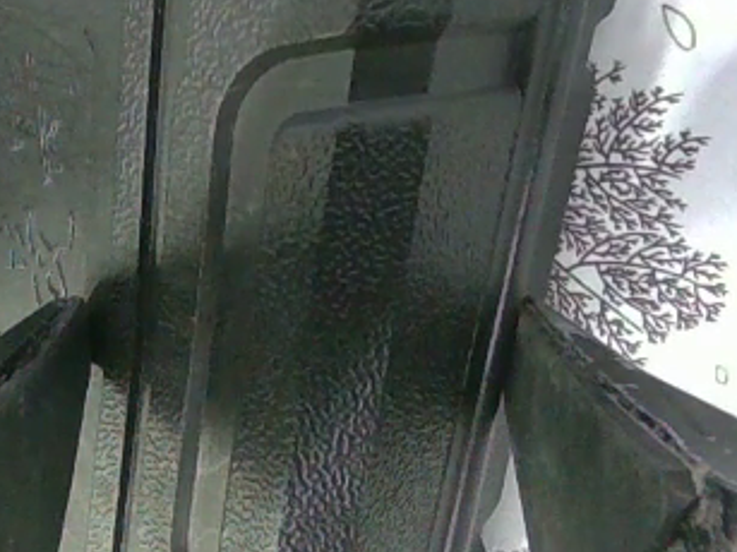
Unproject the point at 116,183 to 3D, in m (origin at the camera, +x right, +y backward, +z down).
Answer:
(-0.036, -0.132, -0.013)

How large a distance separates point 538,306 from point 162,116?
60mm

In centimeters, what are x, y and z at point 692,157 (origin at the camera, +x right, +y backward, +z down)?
(5.1, -15.2, -1.9)

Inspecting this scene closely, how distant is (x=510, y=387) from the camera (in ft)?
0.465

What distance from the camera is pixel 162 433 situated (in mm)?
138

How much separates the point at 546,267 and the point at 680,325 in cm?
3.2

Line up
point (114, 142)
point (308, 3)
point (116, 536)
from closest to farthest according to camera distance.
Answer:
point (308, 3), point (114, 142), point (116, 536)

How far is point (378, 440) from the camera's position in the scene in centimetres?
12.3

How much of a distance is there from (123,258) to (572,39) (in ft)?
0.226

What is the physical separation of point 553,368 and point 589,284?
0.051 m

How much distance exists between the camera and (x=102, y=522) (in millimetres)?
153

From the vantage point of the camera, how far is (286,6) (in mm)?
107

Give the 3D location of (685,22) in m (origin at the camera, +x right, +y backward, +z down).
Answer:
(0.049, -0.147, -0.039)

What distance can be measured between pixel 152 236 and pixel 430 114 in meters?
0.046

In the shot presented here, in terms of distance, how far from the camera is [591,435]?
4.08 inches

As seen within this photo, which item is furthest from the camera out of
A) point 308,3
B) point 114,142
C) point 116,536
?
point 116,536

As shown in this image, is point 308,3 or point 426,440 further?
point 426,440

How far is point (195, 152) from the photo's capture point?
4.76 inches

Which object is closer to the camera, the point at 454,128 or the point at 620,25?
the point at 454,128

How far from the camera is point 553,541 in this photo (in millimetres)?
120

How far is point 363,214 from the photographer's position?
4.37 inches

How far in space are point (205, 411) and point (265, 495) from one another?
0.014 meters

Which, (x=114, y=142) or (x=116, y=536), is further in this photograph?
(x=116, y=536)
